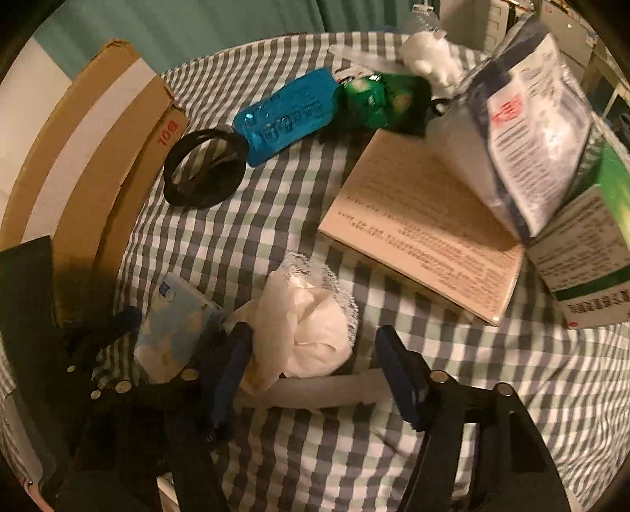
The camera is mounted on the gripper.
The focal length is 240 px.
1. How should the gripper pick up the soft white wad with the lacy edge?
Pinch it gently and lift slowly.
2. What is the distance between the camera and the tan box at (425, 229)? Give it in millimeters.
101 mm
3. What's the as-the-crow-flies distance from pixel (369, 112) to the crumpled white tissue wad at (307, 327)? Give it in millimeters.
119 mm
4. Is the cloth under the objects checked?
Yes, it's checked.
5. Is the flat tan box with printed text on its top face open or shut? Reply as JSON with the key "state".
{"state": "shut"}
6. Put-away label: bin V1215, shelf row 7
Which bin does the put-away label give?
The label gives bin V1215.
